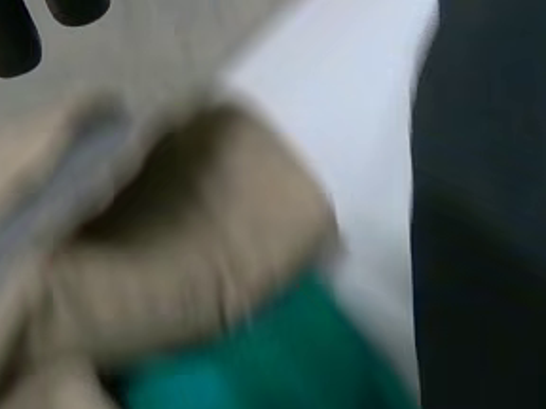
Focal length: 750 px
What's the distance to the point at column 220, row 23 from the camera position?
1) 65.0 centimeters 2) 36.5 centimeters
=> 1)
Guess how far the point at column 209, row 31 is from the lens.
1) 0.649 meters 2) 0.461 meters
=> 1)
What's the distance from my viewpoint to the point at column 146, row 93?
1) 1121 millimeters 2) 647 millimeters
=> 2)
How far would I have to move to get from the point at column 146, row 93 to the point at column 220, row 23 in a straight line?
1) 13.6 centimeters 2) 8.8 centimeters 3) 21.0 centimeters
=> 2)
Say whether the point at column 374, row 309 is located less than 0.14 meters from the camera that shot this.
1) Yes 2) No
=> 2)
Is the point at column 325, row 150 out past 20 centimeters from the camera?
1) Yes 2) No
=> 1)
